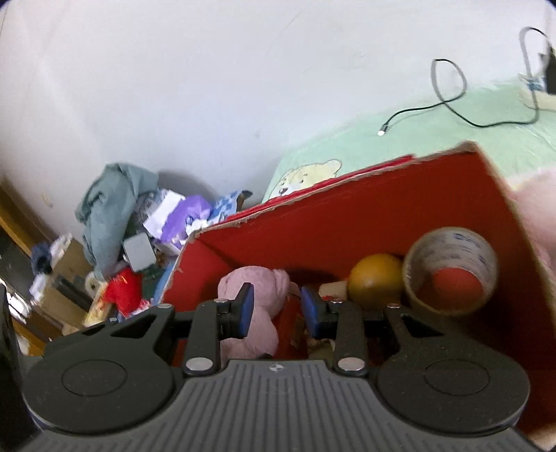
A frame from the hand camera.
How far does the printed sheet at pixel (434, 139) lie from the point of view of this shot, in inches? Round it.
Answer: Approximately 14 in.
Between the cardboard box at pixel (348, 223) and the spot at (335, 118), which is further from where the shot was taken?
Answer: The spot at (335, 118).
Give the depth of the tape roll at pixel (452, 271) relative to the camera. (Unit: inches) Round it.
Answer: Approximately 8 in.
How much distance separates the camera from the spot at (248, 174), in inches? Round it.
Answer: Approximately 28 in.
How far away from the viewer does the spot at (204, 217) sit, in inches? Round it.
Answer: Approximately 25 in.
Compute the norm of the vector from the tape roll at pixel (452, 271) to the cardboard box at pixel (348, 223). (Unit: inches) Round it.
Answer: Approximately 5 in.
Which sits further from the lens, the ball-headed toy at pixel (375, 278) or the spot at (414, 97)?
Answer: The spot at (414, 97).
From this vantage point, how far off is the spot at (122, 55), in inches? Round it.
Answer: Approximately 19 in.
